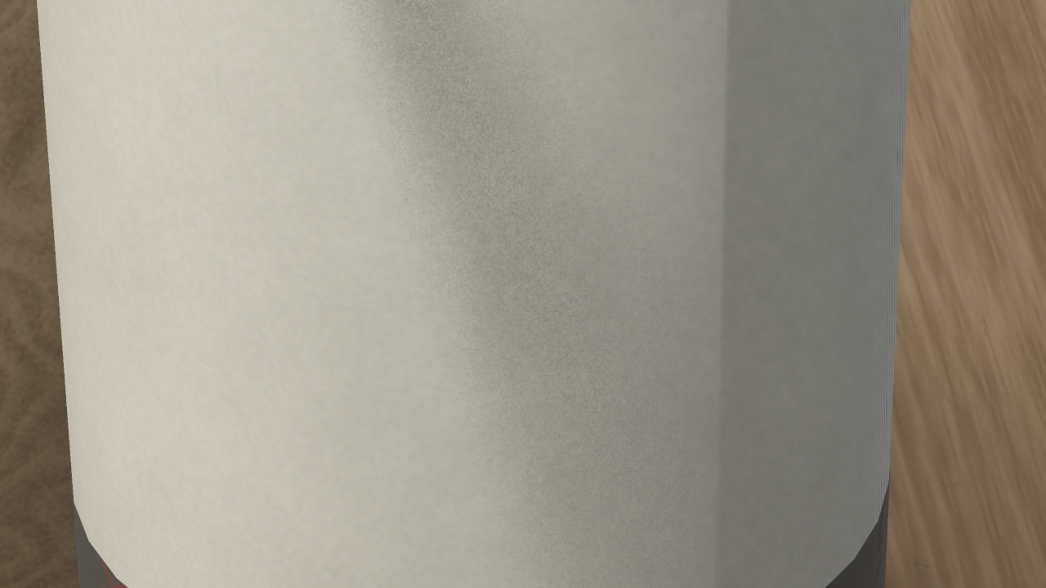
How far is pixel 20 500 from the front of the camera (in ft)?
1.578

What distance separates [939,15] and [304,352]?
500 mm

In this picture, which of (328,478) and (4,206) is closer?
(328,478)

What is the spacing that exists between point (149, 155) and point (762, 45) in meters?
0.059

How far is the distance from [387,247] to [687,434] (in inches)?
1.46

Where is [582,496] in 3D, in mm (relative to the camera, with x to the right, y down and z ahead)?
(6, 20, 400)

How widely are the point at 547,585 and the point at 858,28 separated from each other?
62mm

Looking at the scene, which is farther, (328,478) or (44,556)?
(44,556)

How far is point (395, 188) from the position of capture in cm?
38.1

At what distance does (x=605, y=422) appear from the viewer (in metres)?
0.396

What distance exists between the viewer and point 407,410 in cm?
39.4

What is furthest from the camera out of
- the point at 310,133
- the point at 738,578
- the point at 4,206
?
the point at 4,206

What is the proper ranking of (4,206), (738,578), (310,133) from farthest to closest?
(4,206)
(738,578)
(310,133)

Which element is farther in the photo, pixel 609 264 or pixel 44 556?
pixel 44 556

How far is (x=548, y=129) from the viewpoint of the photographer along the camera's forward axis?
0.379m

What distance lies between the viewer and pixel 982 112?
0.841m

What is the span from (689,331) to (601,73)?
0.031 meters

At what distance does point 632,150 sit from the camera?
15.04 inches

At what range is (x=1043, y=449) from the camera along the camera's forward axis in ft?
2.404

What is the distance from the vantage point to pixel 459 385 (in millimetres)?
392

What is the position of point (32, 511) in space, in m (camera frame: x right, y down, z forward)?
(-0.057, 0.025, 0.483)

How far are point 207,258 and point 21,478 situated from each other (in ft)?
0.307

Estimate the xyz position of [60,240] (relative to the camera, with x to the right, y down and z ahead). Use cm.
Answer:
(-4.7, -0.5, 42.0)
